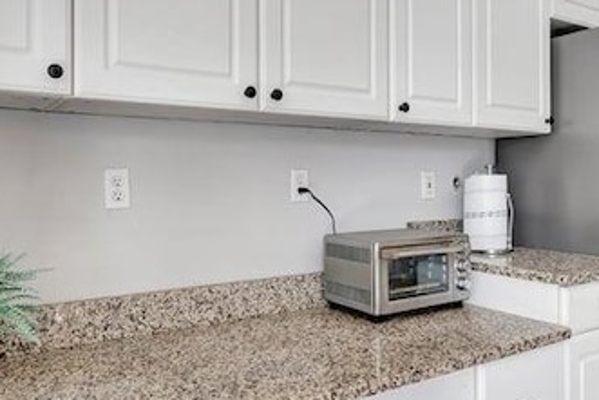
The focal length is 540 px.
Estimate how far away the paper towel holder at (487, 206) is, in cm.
201.0
